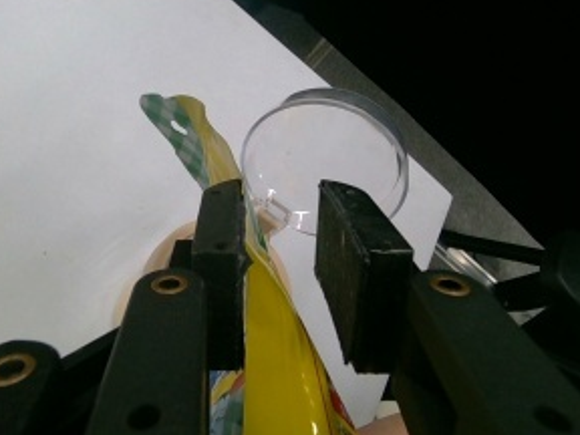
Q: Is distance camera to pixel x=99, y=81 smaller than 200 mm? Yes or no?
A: No.
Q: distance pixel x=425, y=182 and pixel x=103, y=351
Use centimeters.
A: ~45.4 cm.
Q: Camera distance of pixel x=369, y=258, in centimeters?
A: ~8.1 cm.
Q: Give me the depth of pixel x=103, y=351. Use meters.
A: ~0.069 m.
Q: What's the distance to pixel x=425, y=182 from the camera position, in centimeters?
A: ~48.5 cm.
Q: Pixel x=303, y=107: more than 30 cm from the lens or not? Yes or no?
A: No.
